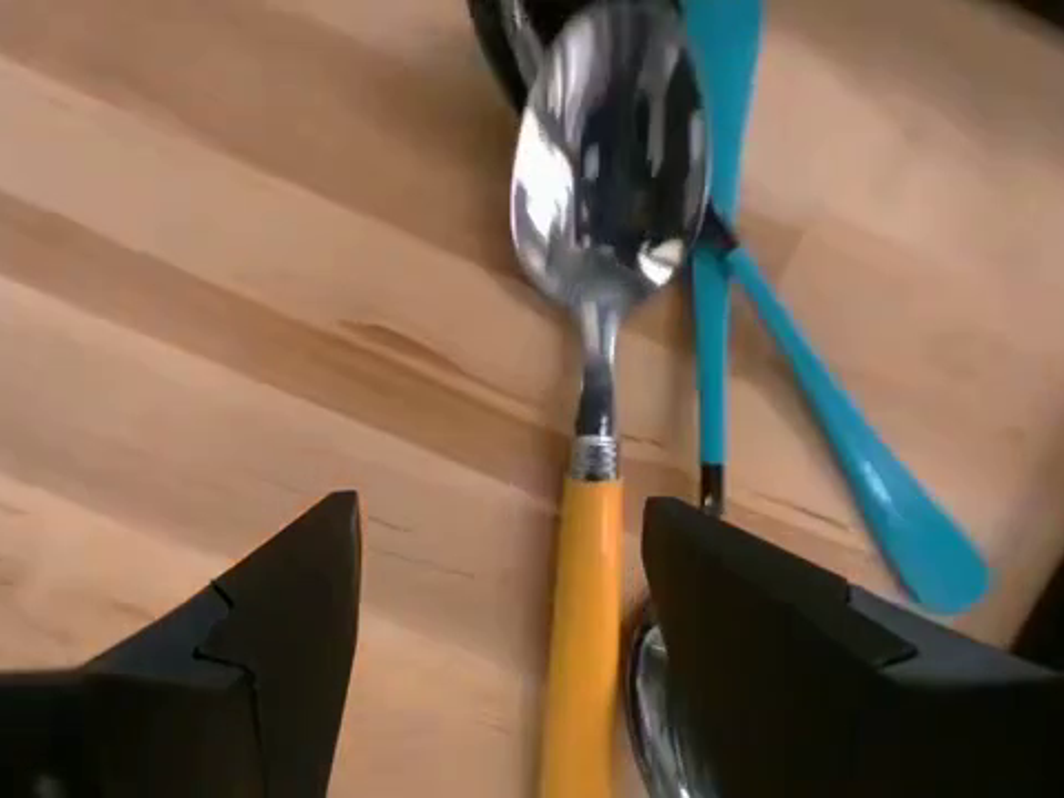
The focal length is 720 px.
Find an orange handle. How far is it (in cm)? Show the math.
Pixel: (584, 652)
Edges: (551, 636), (620, 641)
Size in the image = sqrt((620 - 551)^2 + (641 - 636)^2) = 69 px
Physical size ≈ 1.6 cm
Distance = focal length * physical size / size in the image = 720 * 1.6 / 69 = 16.7 cm
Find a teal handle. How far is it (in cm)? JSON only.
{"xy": [929, 550], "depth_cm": 17.7}
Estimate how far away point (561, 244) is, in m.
0.151
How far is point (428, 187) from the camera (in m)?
0.160
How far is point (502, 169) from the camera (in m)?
0.160
